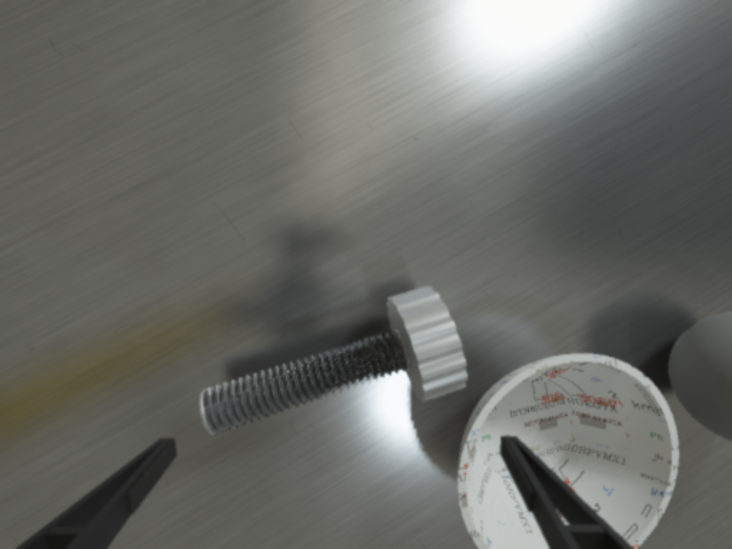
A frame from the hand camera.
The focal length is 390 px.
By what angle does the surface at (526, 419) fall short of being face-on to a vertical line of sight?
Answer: 0°
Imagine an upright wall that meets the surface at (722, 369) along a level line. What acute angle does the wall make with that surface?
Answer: 14°
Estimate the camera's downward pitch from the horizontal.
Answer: 80°
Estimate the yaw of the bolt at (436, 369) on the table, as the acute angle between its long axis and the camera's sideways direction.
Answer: 16°
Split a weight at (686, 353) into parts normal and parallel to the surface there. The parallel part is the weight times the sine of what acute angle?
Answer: 74°
